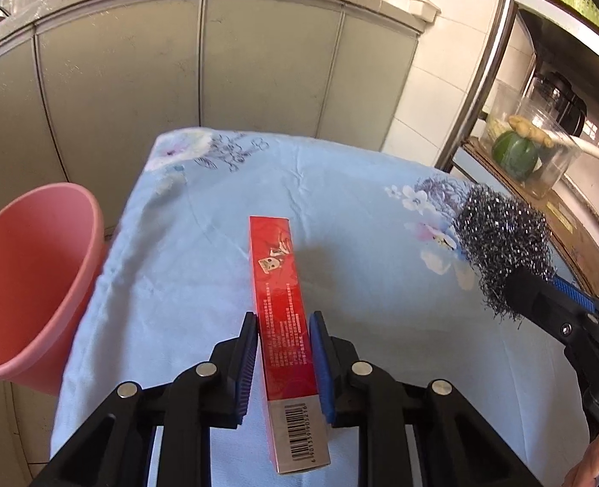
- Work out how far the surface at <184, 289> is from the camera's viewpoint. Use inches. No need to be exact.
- Roughly 7 in.
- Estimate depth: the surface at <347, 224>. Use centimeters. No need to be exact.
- About 25 cm from the camera.
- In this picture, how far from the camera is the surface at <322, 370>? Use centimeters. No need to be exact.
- 9 cm, roughly.
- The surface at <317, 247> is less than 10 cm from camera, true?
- No
